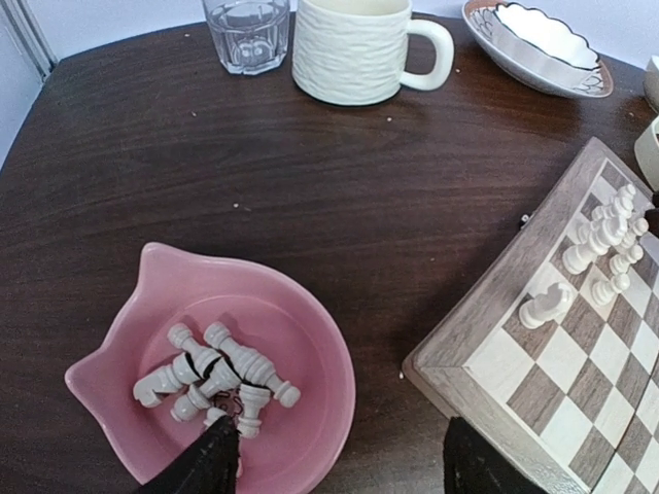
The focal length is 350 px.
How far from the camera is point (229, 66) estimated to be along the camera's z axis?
285mm

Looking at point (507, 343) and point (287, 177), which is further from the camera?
point (287, 177)

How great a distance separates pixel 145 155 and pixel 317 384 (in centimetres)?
22.1

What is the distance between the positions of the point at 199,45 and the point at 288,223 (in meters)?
0.26

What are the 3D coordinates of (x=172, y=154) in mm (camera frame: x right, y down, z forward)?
(-132, -81, 246)

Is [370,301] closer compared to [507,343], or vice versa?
[507,343]

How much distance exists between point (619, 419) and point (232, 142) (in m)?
0.34

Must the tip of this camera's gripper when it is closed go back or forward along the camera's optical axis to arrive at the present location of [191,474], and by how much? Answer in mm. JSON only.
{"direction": "back", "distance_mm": 32}

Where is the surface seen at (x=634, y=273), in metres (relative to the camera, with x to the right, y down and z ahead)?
(0.224, 0.012, 0.197)

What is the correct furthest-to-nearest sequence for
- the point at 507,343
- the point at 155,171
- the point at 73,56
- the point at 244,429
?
the point at 73,56 → the point at 155,171 → the point at 507,343 → the point at 244,429

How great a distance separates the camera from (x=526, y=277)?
0.626 feet

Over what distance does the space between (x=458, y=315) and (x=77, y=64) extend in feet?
1.66

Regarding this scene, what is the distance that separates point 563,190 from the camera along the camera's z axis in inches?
8.81

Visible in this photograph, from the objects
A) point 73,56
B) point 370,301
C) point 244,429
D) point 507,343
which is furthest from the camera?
point 73,56

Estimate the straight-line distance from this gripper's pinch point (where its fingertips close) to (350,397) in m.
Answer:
0.05

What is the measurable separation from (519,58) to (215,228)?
13.41 inches

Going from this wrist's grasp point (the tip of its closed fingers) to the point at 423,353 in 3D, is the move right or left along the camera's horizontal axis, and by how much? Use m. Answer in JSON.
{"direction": "right", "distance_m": 0.042}

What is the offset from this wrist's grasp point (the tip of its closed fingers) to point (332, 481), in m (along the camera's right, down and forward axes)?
(-0.005, 0.068, 0.067)

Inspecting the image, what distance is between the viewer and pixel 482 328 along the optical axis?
0.18 meters

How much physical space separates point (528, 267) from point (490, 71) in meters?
0.25

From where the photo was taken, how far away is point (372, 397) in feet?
0.59

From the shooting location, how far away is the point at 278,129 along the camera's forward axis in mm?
260

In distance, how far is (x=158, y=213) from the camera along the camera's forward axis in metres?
0.22

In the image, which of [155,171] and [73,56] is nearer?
[155,171]

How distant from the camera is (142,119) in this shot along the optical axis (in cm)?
26.3

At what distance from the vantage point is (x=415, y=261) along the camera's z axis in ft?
0.71

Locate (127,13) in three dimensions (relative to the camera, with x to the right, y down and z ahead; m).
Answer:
(-0.279, -0.320, 0.319)
